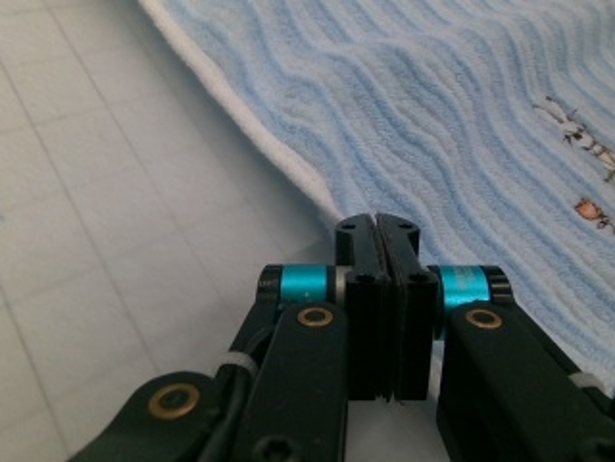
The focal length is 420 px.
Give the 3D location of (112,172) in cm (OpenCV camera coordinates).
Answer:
(-5.2, -1.6, 11.6)

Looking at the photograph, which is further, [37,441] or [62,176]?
[62,176]

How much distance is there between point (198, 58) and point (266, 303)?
9.4cm

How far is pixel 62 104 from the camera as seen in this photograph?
124 mm

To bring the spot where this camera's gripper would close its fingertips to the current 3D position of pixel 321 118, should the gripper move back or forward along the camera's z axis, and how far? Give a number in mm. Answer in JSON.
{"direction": "forward", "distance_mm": 25}

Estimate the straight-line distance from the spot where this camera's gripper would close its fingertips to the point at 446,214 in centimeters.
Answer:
2.8

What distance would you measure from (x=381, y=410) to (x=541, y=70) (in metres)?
0.172

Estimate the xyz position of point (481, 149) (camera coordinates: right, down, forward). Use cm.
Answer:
(6.3, -3.0, 14.8)

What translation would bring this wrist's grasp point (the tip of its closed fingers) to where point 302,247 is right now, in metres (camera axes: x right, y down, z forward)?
(-0.018, -0.003, 0.003)

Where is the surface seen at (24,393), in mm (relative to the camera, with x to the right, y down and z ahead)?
(-56, 32, 86)

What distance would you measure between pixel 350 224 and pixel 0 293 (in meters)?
0.078

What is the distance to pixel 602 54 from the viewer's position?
0.208 metres

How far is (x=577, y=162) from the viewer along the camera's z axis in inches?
6.31

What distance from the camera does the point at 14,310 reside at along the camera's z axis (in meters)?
0.093

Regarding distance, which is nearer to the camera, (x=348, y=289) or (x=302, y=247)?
(x=348, y=289)

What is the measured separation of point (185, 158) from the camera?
123 mm

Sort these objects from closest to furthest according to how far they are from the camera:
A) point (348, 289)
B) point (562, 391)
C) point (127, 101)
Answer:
point (562, 391) → point (348, 289) → point (127, 101)

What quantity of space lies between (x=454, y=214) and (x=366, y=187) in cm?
2.8

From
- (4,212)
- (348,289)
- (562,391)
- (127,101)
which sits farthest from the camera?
(127,101)

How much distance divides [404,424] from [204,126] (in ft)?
0.328

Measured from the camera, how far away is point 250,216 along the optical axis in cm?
11.8

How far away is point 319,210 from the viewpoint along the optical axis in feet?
0.374

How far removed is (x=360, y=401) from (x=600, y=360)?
0.063m

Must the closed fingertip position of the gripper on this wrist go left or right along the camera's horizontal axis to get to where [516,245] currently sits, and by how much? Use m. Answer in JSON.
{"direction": "right", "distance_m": 0.044}

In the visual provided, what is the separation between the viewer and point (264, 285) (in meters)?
0.082

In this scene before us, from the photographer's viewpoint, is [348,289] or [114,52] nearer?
[348,289]

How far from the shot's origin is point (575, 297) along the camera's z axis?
0.112 meters
